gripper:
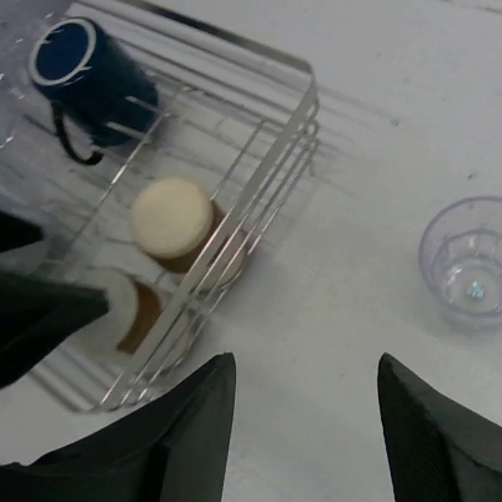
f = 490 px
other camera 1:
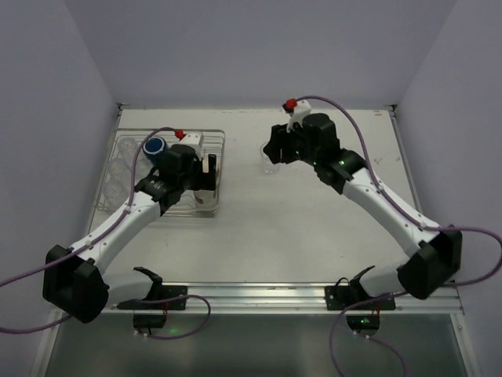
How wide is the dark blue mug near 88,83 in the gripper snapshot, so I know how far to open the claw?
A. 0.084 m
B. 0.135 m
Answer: A
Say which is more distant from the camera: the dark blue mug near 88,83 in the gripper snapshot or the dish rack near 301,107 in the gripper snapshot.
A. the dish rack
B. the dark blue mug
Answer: B
